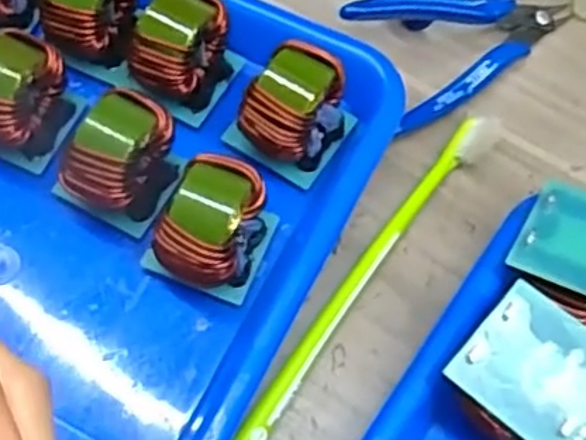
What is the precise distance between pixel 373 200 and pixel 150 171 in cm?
10.3

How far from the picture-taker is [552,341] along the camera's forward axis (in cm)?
29.5

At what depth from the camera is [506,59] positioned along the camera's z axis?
41.3 cm

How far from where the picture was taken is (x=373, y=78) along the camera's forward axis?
1.213ft

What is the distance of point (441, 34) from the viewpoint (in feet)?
1.394

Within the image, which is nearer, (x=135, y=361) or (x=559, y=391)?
(x=559, y=391)

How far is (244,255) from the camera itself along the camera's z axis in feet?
1.111

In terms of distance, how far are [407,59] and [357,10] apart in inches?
1.79

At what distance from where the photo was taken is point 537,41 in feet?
1.395

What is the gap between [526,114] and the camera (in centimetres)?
40.7

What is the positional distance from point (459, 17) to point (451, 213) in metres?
0.104

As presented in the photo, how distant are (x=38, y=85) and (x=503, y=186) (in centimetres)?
21.6

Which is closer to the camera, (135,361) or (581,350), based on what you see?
(581,350)

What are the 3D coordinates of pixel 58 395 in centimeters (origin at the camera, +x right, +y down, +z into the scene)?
(-9.4, 7.0, 31.5)

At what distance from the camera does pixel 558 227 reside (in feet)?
1.064

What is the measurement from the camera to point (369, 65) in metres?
0.369

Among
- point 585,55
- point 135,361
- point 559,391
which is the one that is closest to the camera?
point 559,391

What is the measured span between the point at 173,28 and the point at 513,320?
18.3 cm

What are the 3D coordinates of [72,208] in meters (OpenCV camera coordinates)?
(-0.099, -0.005, 0.353)

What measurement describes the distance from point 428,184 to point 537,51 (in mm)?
102

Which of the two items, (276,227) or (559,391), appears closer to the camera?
(559,391)

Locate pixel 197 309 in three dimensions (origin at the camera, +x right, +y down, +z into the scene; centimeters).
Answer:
(-4.1, 3.8, 34.1)

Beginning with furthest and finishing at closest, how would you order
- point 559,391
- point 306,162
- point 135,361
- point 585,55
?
point 585,55 → point 306,162 → point 135,361 → point 559,391
